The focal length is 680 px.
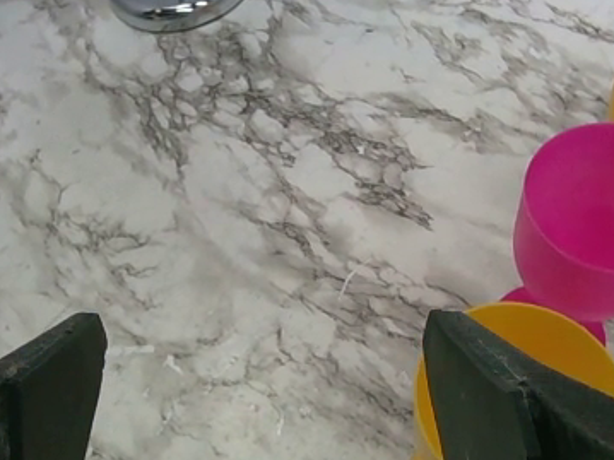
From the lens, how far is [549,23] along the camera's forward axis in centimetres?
60.1

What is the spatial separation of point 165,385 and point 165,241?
0.12 metres

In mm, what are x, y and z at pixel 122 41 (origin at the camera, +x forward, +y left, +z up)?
(640, 177, 179)

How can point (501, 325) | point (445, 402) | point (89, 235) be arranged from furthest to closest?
point (89, 235) > point (501, 325) > point (445, 402)

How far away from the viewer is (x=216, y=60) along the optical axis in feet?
2.02

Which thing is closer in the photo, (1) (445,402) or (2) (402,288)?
(1) (445,402)

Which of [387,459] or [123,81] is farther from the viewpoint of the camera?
[123,81]

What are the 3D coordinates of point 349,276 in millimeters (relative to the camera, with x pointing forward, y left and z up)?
(486, -30, -33)

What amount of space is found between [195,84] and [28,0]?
0.764 ft

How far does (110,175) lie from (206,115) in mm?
96

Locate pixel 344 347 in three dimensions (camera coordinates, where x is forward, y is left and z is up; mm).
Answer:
(457, -25, -80)

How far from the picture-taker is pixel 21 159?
1.882ft

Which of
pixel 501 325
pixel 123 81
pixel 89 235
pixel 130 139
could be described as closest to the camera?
pixel 501 325

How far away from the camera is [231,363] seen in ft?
1.50

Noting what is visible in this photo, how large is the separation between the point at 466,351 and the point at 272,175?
0.43m

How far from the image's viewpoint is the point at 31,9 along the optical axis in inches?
26.78

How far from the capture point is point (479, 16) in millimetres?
613

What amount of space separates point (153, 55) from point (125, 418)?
1.119 ft

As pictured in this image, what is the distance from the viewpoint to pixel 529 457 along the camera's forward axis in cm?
8.8

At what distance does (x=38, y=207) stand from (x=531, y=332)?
0.41m

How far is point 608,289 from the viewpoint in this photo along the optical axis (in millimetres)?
306

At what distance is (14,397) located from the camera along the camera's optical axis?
9.8 centimetres
